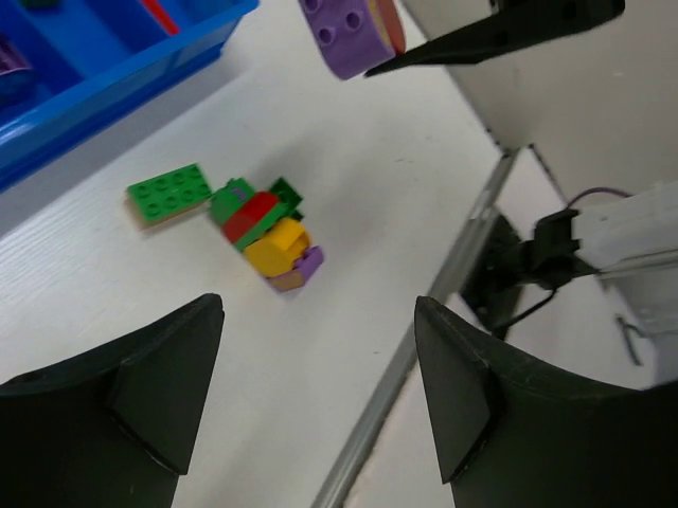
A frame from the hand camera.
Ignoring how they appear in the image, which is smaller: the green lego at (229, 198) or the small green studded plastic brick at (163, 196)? the green lego
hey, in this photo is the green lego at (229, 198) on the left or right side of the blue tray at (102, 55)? right
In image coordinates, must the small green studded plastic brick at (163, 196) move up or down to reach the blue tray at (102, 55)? up
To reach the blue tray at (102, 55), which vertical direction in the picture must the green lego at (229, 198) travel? up
